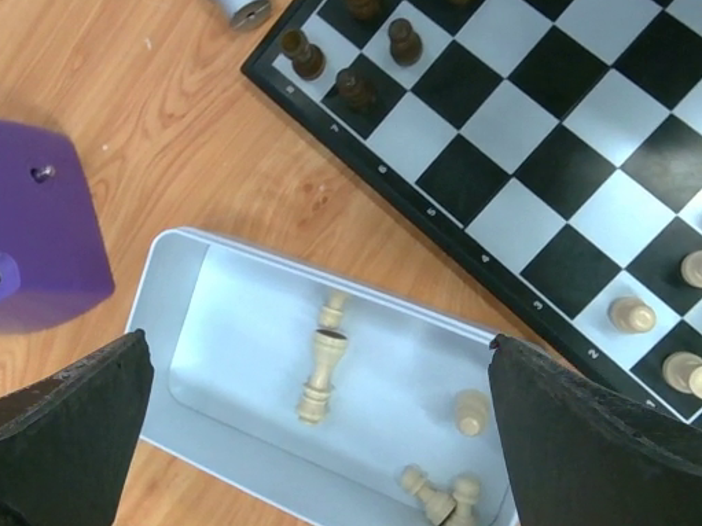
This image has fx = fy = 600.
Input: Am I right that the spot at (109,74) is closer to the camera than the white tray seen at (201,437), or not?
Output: Nope
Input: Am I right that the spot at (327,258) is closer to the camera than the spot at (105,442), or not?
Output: Nope
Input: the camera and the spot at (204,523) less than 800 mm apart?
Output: Yep
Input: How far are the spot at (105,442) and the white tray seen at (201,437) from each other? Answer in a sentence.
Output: Measured in 3D, the distance from the spot at (105,442) to the white tray seen at (201,437) is 184 mm.
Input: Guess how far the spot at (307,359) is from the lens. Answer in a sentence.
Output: Looking through the camera, the spot at (307,359) is about 312 mm away.
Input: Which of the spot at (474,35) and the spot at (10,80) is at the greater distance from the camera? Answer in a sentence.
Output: Of the spot at (474,35) and the spot at (10,80), the one farther from the camera is the spot at (10,80).
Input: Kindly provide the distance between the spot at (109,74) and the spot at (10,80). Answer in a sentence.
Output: The straight-line distance between the spot at (109,74) and the spot at (10,80) is 71 mm.
